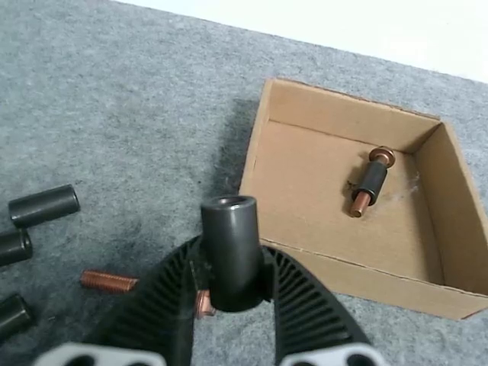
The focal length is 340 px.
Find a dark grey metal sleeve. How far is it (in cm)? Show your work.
Pixel: (49, 205)
Endpoints: (39, 193), (47, 220)
Apparent span = sqrt((47 - 39)**2 + (220 - 193)**2) = 28 px
True span ~ 1.7 cm
Distance from the camera = focal length * true span / apparent span = 340 * 1.7 / 28 = 20.6 cm
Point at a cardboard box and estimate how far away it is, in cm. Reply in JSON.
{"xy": [414, 255], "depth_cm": 23.7}
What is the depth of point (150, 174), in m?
0.24
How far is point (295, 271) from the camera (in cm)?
10.7
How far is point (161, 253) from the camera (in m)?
0.20
